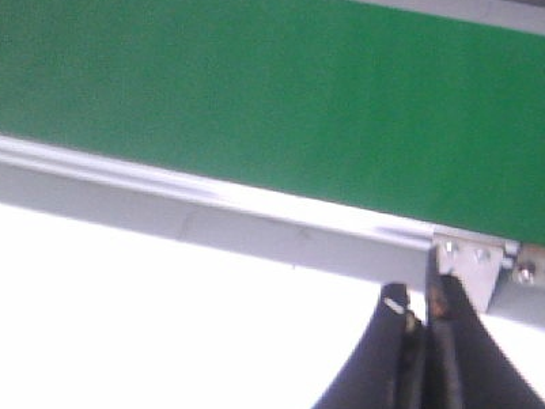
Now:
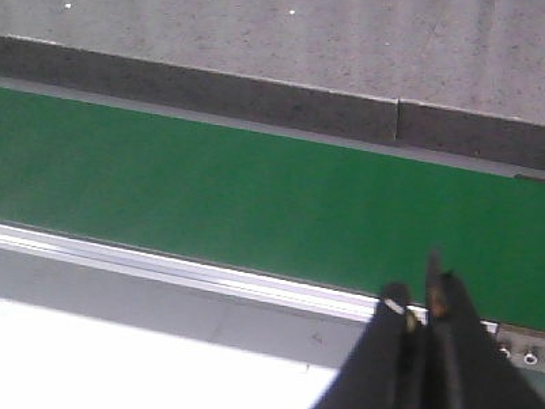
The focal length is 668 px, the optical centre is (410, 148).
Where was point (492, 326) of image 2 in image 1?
[513, 247]
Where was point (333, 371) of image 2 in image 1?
[324, 275]
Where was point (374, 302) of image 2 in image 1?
[365, 215]
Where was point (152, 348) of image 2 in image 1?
[111, 249]
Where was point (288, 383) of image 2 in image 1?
[271, 291]
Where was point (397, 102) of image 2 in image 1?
out of view
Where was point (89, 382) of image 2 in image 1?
[38, 293]
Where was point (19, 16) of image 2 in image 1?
out of view
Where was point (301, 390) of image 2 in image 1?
[286, 300]
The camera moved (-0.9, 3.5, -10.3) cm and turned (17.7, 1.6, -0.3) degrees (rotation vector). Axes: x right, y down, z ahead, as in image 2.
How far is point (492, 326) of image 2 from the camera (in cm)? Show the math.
Same point in image 1: (513, 247)
Lens distortion: small
Corrected for the turn = (513, 247) rotated by (-17.7, -1.6, 0.3) degrees = (502, 475)
Shift in y = 475 − 326 = 149 px
Pixels from centre = 475 − 148 = 327 px
Depth = (focal length × move down − pixels from centre × move ahead) / shift = (668 × 3.5 − 327 × (-10.3)) / 149 = (2338 − (-3368.1)) / 149 = 5706.1 / 149 = 38.3 cm
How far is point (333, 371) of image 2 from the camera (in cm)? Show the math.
Same point in image 1: (324, 275)
Lens distortion: small
Corrected for the turn = (324, 275) rotated by (-17.7, -1.6, 0.3) degrees = (292, 511)
Shift in y = 511 − 371 = 140 px
Pixels from centre = 511 − 148 = 363 px
Depth = (focal length × move down − pixels from centre × move ahead) / shift = (668 × 3.5 − 363 × (-10.3)) / 140 = (2338 − (-3738.9)) / 140 = 6076.9 / 140 = 43.4 cm
